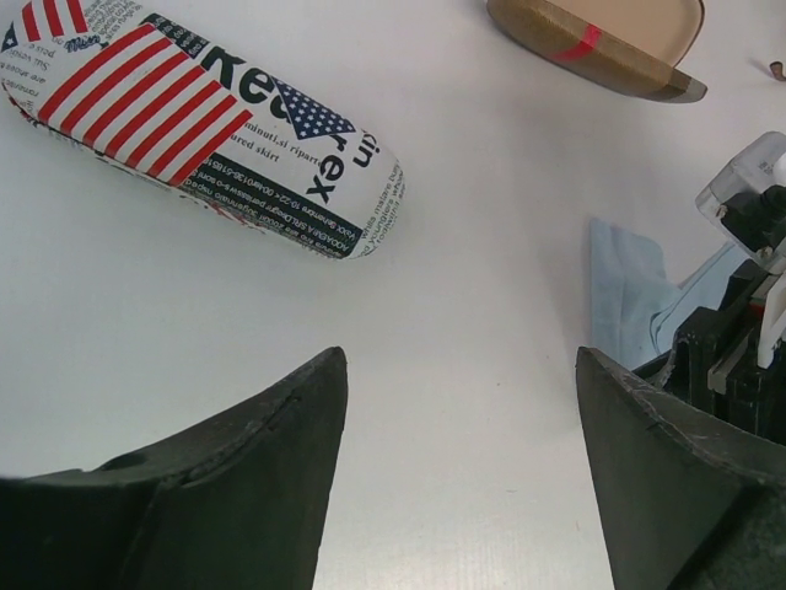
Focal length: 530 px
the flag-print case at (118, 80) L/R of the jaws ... Left.
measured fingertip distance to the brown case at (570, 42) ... 9.3 inches.
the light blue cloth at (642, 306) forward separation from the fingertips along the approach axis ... 5.4 inches.
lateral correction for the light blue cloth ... Right.
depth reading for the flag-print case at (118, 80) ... 7.8 inches.
